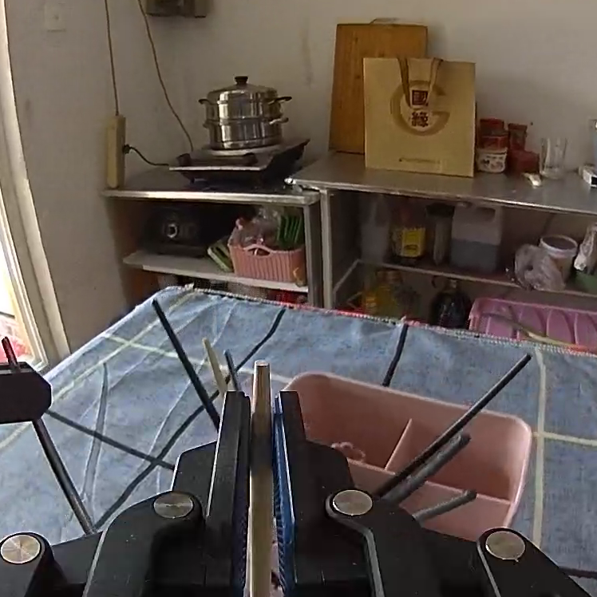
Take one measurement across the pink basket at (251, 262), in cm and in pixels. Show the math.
Actual span ≈ 22.4 cm
Edge pixels: (231, 261), (305, 266)
Apparent span = √((305 − 231)² + (266 − 261)²) = 74 px
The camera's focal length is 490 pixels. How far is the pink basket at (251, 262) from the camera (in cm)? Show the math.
Depth = focal length × actual span / apparent span = 490 × 22.4 / 74 = 148.3 cm
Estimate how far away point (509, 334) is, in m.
1.22
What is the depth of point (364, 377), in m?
0.51
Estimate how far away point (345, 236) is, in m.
1.49
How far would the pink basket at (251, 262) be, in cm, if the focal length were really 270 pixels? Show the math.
Depth = focal length × actual span / apparent span = 270 × 22.4 / 74 = 81.7 cm
